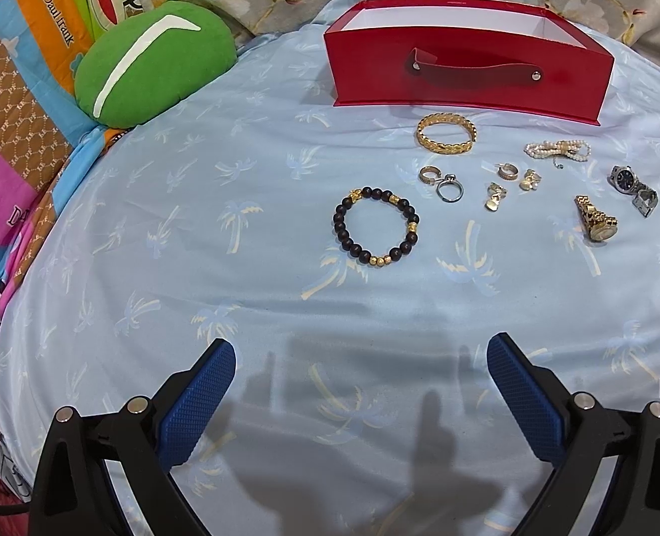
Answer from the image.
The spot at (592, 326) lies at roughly 13 centimeters from the camera.
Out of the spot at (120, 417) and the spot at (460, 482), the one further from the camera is the spot at (460, 482).
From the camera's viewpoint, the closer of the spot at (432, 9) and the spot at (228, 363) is the spot at (228, 363).
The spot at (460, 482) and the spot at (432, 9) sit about 59 centimeters from each other.
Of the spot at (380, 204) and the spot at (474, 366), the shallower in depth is the spot at (474, 366).
